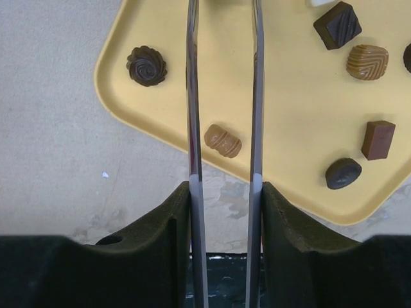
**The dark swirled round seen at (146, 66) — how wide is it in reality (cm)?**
2.9 centimetres

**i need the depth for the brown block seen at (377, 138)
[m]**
0.258 metres

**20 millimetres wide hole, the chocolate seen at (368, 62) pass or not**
No

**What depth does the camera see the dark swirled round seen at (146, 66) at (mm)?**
199 millimetres

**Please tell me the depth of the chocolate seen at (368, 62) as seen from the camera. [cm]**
22.1 centimetres

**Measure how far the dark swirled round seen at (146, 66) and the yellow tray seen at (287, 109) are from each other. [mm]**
123 millimetres

